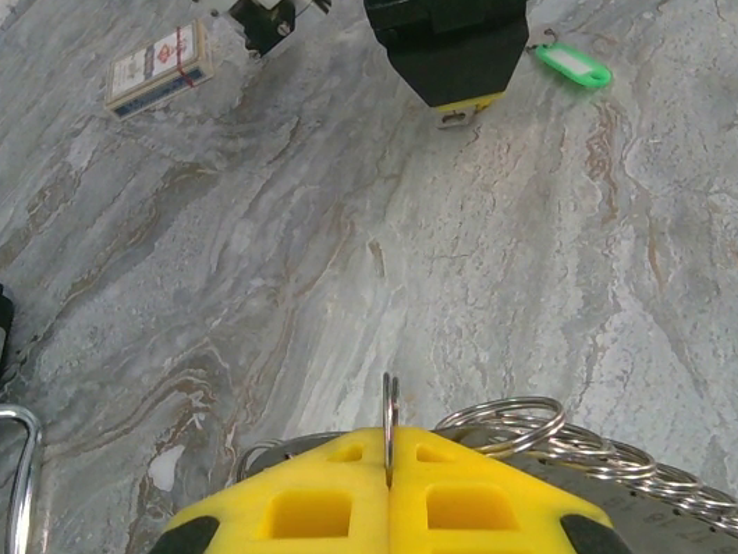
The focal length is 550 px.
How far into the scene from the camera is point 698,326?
21.7 centimetres

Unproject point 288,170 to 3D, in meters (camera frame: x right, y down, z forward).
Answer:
(-0.050, -0.067, 0.342)

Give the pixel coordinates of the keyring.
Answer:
[650, 478]

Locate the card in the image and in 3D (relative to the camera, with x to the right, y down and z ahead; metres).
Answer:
(156, 63), at (-0.168, -0.169, 0.425)

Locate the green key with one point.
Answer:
[570, 64]

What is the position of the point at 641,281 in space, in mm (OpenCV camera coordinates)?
(117, 2, 233)

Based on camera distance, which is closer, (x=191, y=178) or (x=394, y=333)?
(x=394, y=333)

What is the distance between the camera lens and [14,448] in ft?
1.029

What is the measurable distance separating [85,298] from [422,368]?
0.232 metres

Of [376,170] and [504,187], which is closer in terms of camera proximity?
[504,187]

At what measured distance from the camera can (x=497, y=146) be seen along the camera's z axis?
0.962 feet

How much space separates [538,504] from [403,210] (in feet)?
0.781

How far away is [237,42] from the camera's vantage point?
0.434 m

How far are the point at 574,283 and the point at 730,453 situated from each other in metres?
0.086

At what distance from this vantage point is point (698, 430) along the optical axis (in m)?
0.201

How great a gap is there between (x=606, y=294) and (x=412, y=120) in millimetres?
156

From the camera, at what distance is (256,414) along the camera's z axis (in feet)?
0.885

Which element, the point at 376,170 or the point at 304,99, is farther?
the point at 304,99

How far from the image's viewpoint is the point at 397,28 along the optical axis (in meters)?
0.220

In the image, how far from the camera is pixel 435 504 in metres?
0.073
